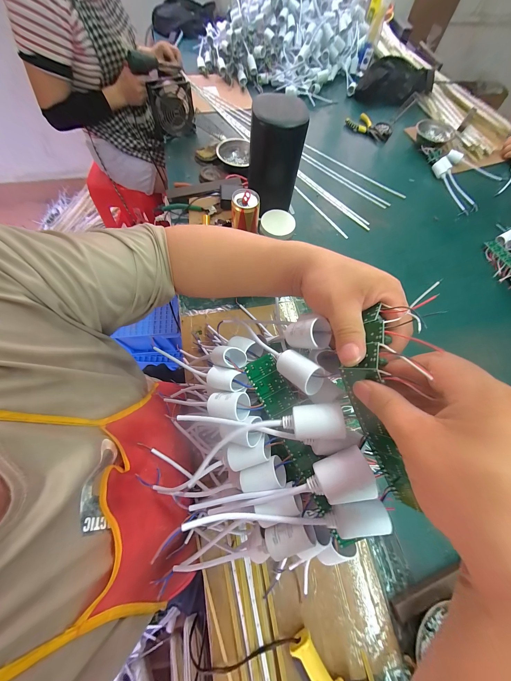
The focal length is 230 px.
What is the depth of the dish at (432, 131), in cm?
78.5
